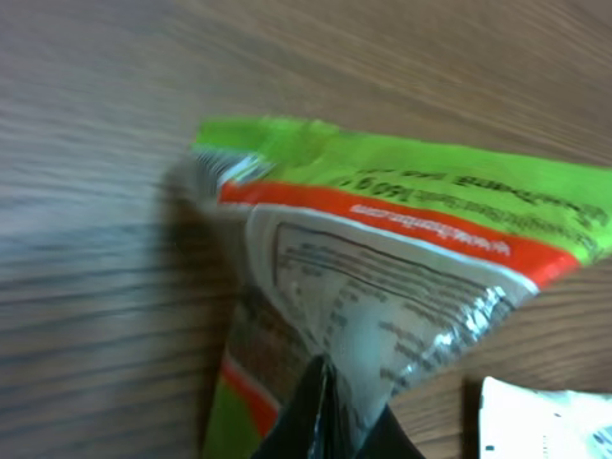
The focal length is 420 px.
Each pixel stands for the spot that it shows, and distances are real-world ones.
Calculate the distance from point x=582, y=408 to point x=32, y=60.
Around 14.0 in.

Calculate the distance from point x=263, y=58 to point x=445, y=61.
Around 5.7 in.

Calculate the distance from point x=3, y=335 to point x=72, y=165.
Around 2.7 in.

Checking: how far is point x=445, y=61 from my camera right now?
Around 11.5 in.

